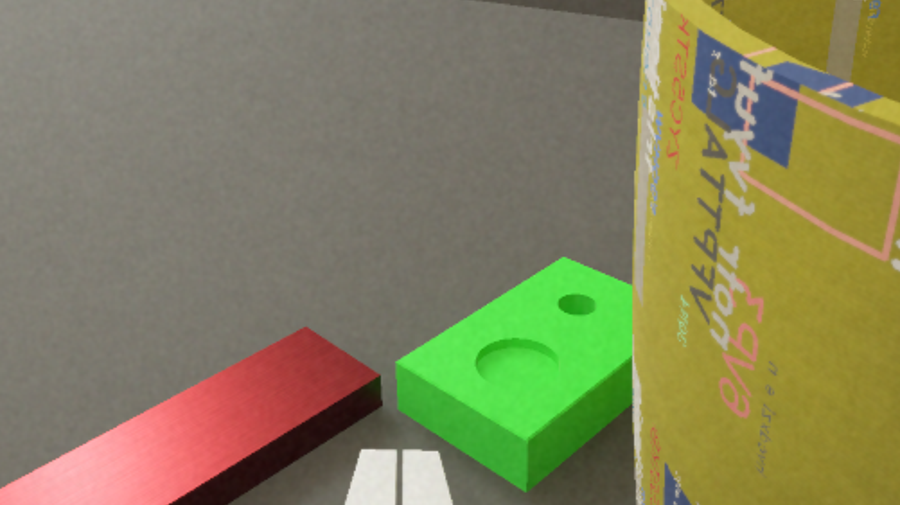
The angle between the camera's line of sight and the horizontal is 31 degrees.
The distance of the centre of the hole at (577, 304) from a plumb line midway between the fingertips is 4.6 inches.
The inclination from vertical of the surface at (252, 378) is 90 degrees.
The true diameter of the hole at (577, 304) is 0.4 inches.
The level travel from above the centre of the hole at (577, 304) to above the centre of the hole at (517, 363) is 1.3 inches.
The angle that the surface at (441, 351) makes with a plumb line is 90 degrees.
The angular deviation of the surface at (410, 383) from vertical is 1 degree.
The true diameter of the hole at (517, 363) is 0.9 inches.
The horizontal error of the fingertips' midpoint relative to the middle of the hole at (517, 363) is 3.3 inches.
